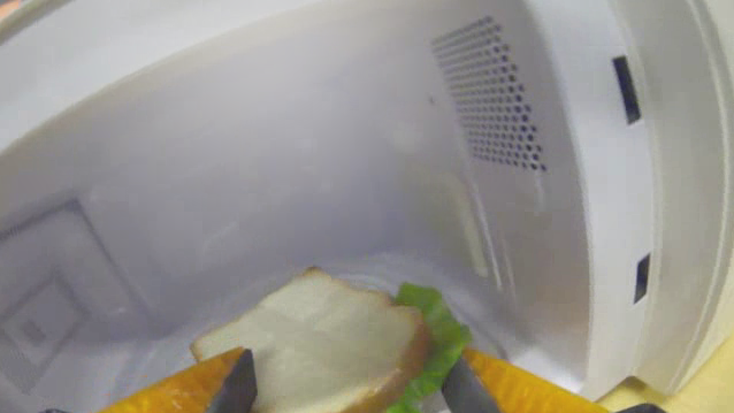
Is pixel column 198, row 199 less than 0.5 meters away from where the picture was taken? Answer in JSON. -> {"result": true}
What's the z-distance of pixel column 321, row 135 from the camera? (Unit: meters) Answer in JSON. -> {"result_m": 0.304}
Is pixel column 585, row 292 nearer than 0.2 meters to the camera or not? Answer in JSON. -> {"result": true}
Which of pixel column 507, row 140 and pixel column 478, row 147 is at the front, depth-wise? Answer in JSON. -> {"result": "pixel column 507, row 140"}
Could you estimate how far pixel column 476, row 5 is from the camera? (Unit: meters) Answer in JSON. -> {"result_m": 0.096}
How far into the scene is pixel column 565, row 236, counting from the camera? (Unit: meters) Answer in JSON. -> {"result_m": 0.115}
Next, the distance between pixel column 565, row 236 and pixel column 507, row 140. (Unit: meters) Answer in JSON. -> {"result_m": 0.043}
